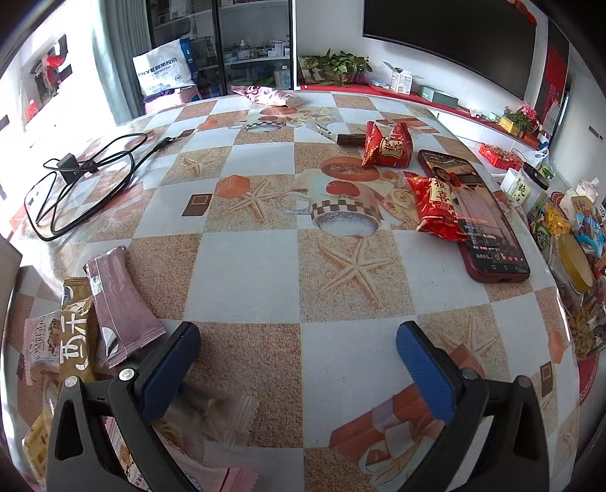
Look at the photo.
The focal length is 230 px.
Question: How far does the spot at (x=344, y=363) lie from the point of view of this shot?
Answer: Approx. 4.3 inches

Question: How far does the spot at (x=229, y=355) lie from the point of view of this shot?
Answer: Approx. 4.4 inches

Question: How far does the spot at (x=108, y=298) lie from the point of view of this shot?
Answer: Approx. 4.7 inches

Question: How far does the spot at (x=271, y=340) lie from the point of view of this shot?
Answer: Approx. 4.6 inches

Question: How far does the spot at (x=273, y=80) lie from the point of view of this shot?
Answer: Approx. 56.5 inches

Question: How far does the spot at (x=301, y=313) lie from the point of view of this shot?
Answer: Approx. 5.0 inches

